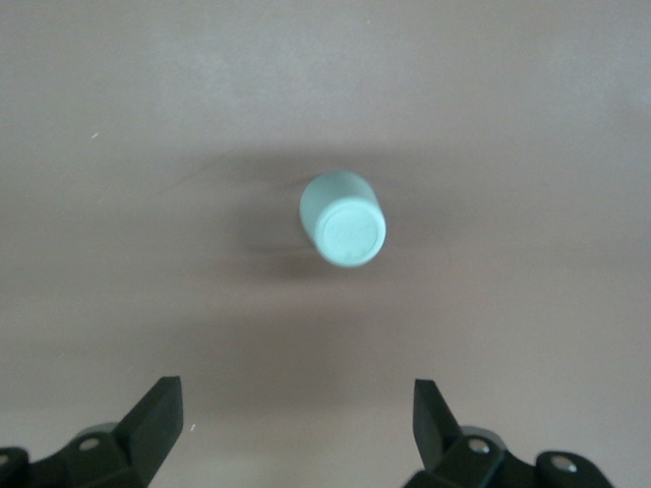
Point to a mint cup.
Answer:
(344, 219)
Estimate the distance between the camera and pixel (264, 50). (in mm) Tell me briefly.
Answer:
336 mm from the camera.
